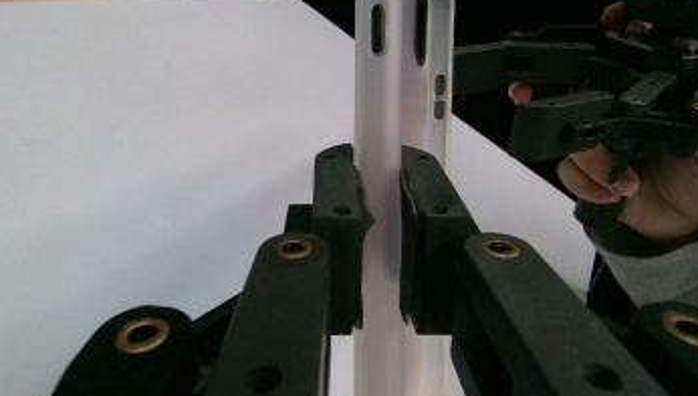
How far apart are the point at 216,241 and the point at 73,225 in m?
0.076

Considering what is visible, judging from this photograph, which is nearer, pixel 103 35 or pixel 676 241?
pixel 676 241

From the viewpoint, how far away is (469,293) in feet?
0.238

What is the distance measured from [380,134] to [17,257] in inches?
8.01

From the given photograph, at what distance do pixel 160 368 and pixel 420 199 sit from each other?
5.5 centimetres

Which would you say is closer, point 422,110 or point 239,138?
point 422,110

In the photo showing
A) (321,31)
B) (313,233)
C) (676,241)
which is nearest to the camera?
(313,233)

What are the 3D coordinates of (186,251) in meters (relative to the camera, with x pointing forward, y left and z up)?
(0.252, 0.094, -0.031)

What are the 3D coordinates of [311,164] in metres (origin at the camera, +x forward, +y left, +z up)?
(0.357, 0.031, 0.027)

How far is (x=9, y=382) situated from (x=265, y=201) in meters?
0.168

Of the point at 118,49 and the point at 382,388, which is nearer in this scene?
the point at 382,388

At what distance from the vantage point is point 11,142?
0.815 ft

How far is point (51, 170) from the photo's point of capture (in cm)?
24.8

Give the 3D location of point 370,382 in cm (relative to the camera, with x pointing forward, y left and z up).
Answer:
(10.5, -0.5, -4.4)

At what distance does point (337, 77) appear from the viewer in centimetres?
48.2

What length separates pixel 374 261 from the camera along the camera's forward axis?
10.5 cm

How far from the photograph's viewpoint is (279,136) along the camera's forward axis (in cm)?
36.3

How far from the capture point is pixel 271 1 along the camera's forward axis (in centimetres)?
54.4

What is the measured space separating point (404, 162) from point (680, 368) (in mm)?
66

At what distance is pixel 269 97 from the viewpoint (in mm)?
395

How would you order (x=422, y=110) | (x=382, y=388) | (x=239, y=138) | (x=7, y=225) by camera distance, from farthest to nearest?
(x=239, y=138) → (x=7, y=225) → (x=422, y=110) → (x=382, y=388)

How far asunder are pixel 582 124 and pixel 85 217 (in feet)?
0.818

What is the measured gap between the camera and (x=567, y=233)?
472 millimetres
